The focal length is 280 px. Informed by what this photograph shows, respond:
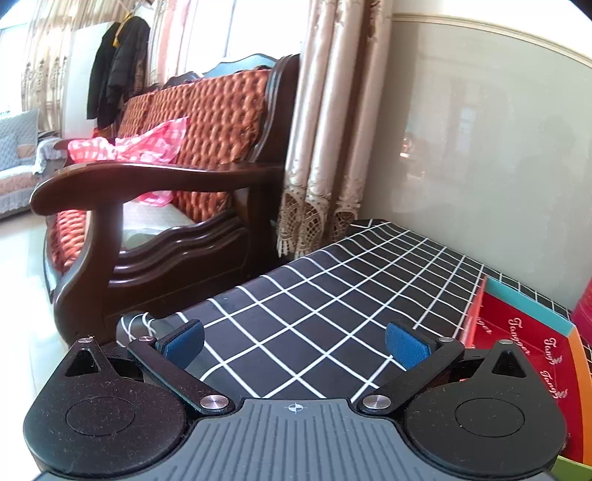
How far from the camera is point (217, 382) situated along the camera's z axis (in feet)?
0.607

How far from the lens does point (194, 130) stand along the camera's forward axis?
0.799 metres

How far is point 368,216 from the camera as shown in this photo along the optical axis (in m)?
0.659

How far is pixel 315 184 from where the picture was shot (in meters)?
0.557

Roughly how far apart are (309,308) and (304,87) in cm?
48.1

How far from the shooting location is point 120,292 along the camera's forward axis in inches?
18.50

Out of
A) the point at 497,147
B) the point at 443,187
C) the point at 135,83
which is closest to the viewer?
the point at 497,147

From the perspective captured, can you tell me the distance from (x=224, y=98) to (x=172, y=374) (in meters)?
0.836

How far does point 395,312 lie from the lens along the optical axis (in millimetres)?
296

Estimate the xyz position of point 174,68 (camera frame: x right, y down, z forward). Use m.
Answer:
(-0.706, -1.091, 1.225)

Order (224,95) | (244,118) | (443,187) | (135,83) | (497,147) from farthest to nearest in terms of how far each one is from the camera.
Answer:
(135,83) > (224,95) > (244,118) > (443,187) > (497,147)

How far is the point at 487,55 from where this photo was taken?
35.8 cm

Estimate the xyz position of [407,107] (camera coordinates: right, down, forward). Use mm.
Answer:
(254, -336, 526)

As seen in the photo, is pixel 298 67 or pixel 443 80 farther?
pixel 298 67

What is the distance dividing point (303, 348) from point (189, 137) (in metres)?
0.838

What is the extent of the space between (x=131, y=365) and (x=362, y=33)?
65.0cm

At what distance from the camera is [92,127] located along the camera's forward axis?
4.826ft

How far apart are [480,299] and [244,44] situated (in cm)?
123.9

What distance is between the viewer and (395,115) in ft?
1.806

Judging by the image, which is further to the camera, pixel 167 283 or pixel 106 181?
pixel 167 283

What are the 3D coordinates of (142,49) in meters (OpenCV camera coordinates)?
(-1.016, -1.370, 1.230)

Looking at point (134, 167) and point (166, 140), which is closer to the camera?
point (134, 167)

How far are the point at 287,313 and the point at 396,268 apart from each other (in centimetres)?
20.6
